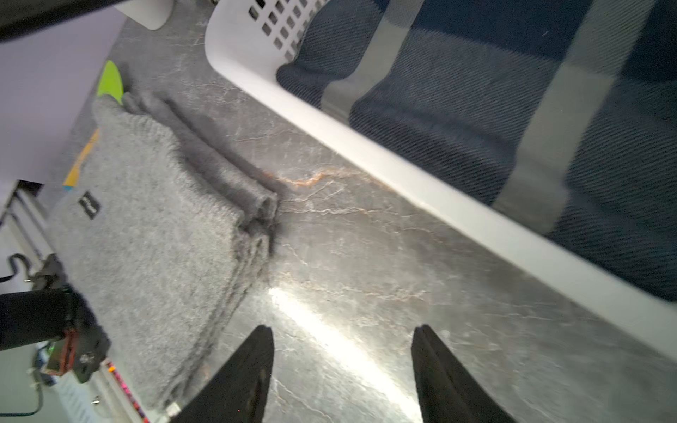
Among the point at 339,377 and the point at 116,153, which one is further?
the point at 116,153

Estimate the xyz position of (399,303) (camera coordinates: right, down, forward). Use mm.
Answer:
(53, 76, 203)

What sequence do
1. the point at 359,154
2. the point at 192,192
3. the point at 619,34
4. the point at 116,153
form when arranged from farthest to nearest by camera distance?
the point at 116,153 → the point at 192,192 → the point at 619,34 → the point at 359,154

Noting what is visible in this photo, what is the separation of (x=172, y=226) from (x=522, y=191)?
0.985 feet

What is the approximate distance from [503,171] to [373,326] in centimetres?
15.1

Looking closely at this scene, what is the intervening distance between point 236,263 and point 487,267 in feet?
0.719

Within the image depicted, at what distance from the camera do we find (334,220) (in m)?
0.234

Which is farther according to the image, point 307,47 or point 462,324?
point 307,47

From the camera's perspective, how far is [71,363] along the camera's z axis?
12.05 inches

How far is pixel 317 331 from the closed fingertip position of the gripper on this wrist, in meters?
0.139

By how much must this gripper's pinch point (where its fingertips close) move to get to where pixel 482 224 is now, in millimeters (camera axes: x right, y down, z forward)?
(64, -44, 11)

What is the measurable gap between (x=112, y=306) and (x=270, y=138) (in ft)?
0.802

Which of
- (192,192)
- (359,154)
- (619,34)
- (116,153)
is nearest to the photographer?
(359,154)

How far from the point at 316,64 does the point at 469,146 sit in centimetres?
14.3

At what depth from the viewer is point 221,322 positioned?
0.248 m

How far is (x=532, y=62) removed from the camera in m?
0.170

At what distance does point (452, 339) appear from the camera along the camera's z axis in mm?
187

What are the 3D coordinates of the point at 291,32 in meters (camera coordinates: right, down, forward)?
(-0.039, -0.137, 0.198)

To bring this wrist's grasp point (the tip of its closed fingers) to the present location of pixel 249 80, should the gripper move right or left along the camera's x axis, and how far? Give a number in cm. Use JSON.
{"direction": "left", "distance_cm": 6.1}

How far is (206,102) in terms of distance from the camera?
31.8cm

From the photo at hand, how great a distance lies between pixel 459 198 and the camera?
0.111 metres

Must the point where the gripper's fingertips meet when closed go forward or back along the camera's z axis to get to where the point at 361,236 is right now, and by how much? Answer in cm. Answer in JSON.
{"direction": "forward", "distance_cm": 12.7}

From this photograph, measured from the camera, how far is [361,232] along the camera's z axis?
0.223 metres

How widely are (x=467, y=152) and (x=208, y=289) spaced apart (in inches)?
9.91

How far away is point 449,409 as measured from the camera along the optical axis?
6.7 centimetres

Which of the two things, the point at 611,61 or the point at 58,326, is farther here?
the point at 58,326

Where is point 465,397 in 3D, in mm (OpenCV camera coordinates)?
(32, 45, 61)
